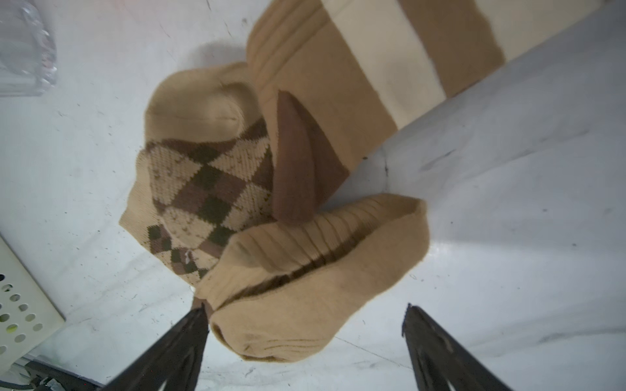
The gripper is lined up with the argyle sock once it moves 5.1cm to the left and 4.4cm up.
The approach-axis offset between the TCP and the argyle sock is 3.7cm.
